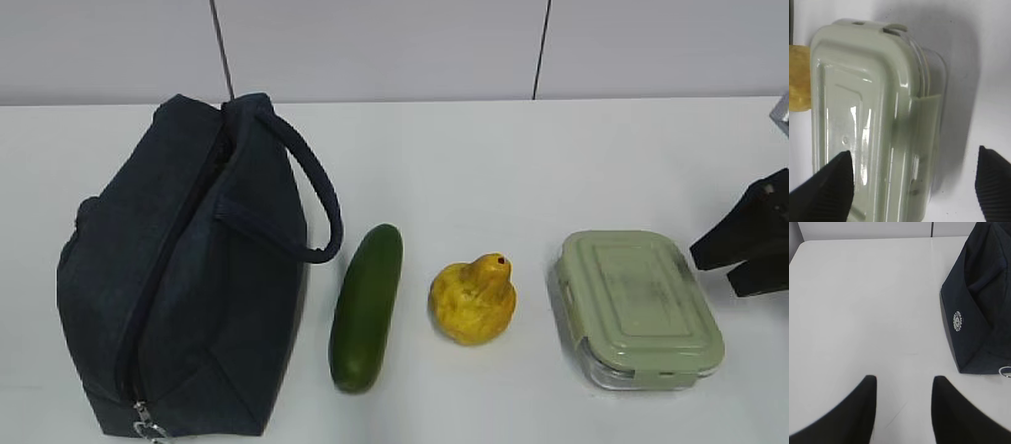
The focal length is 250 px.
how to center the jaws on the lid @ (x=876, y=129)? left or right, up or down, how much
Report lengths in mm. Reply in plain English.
You point straight at the lid @ (x=876, y=129) after moving 23 millimeters left and 3 millimeters up.
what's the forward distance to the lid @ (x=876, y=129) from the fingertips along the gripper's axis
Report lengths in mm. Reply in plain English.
The approach depth from the fingertips to the lid @ (x=876, y=129) is about 34 millimeters.
